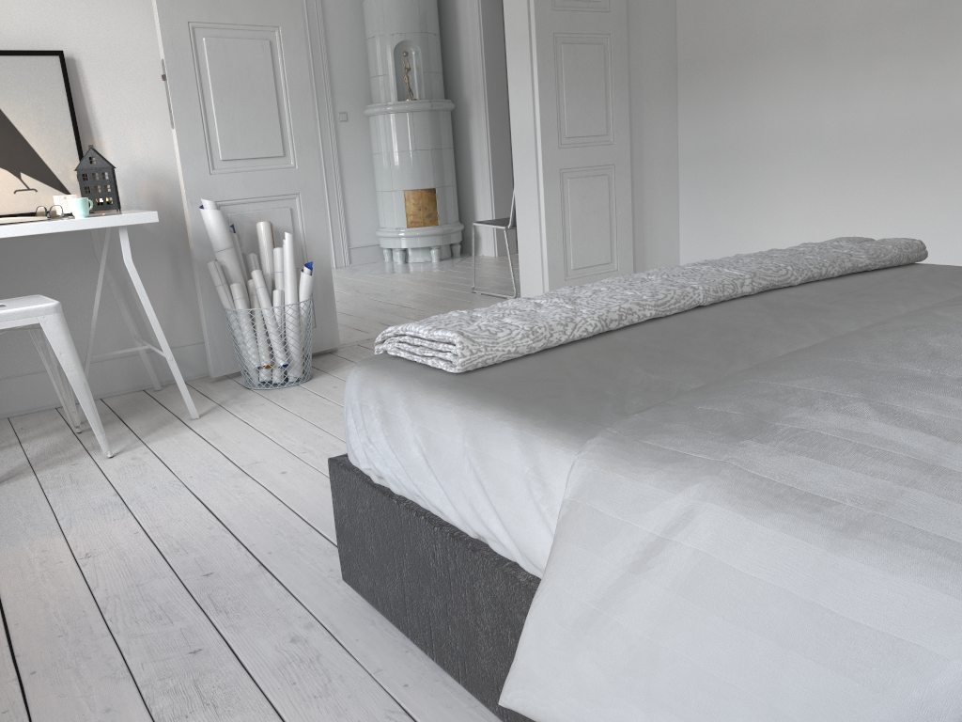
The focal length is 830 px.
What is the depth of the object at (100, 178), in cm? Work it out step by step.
Endpoints: (92, 145), (102, 211)
Actual span ≈ 25.2 cm
Span in the image = √((102 - 92)² + (211 - 145)²) = 67 px
Distance from the camera = focal length × actual span / span in the image = 830 × 25.2 / 67 = 312.2 cm
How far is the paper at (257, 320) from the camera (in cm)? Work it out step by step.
Endpoints: (251, 279), (265, 371)
Actual span ≈ 39.1 cm
Span in the image = √((265 - 251)² + (371 - 279)²) = 93 px
Distance from the camera = focal length × actual span / span in the image = 830 × 39.1 / 93 = 349.0 cm
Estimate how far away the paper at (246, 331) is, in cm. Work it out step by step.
Endpoints: (236, 282), (257, 372)
Actual span ≈ 38.4 cm
Span in the image = √((257 - 236)² + (372 - 282)²) = 92 px
Distance from the camera = focal length × actual span / span in the image = 830 × 38.4 / 92 = 346.4 cm
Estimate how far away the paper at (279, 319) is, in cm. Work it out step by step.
Endpoints: (277, 289), (280, 383)
Actual span ≈ 40.2 cm
Span in the image = √((280 - 277)² + (383 - 289)²) = 94 px
Distance from the camera = focal length × actual span / span in the image = 830 × 40.2 / 94 = 355.0 cm
